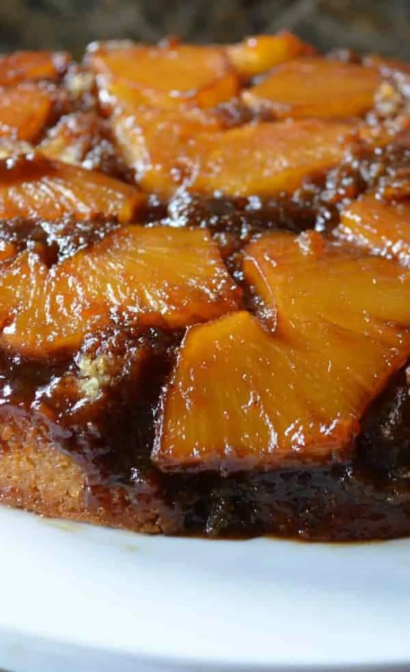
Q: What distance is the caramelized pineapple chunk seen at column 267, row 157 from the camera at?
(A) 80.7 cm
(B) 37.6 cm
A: (B) 37.6 cm
